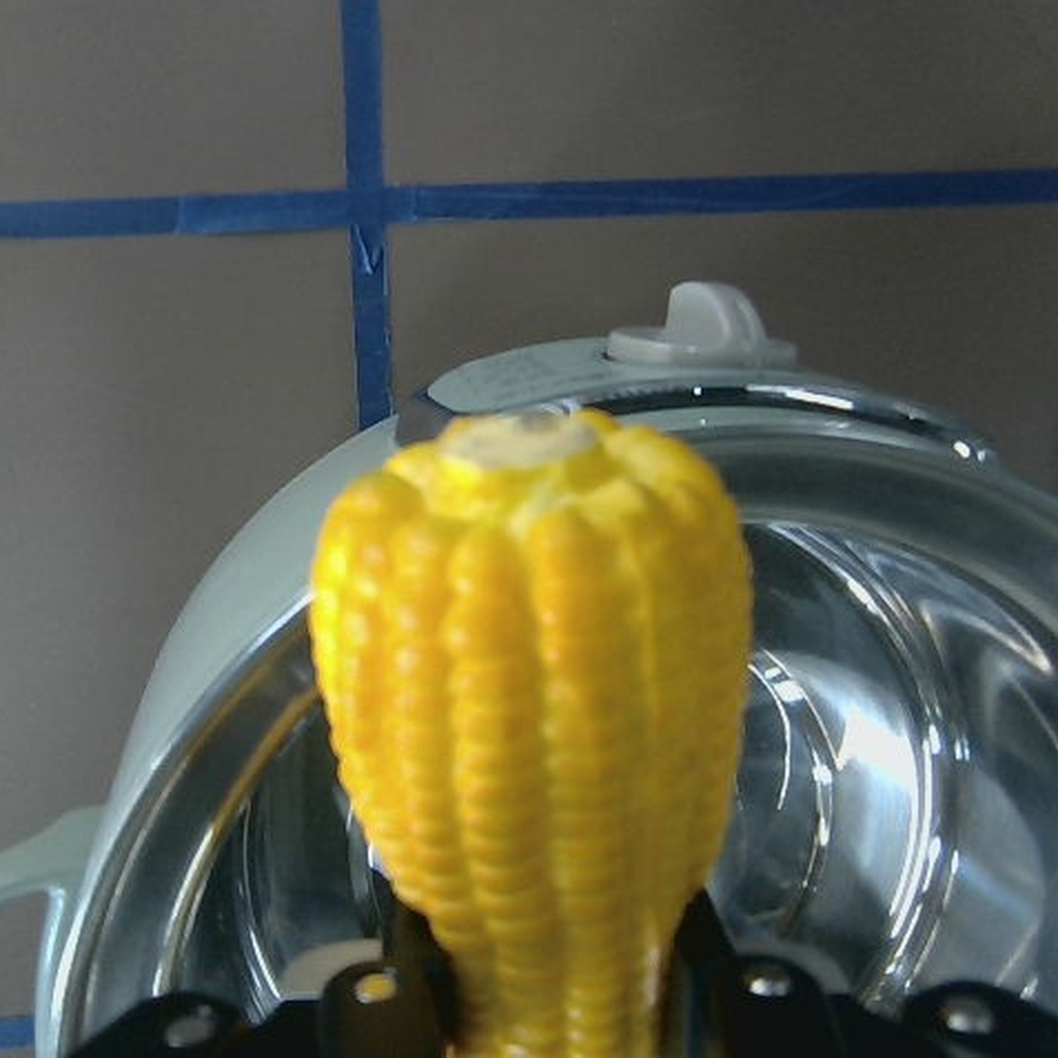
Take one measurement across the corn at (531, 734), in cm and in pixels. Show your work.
Physical span ≈ 5.0 cm
Edges: (331, 734), (737, 734)
Span in the image = 737 − 331 = 406 px
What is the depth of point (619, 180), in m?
0.290
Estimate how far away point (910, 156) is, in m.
0.299
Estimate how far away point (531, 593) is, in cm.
11.0
